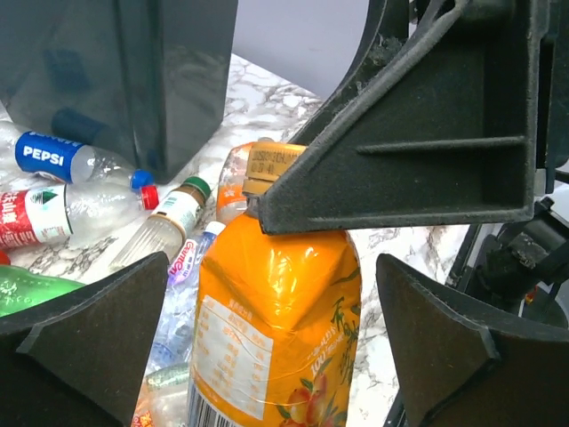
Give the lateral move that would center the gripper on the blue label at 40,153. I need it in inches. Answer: Left: 12.3 inches.
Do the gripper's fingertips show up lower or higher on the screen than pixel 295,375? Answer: Higher.
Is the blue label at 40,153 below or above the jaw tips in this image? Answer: Above.
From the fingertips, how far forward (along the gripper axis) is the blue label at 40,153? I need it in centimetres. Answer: About 26.9 centimetres.
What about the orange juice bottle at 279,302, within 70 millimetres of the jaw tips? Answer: Yes.
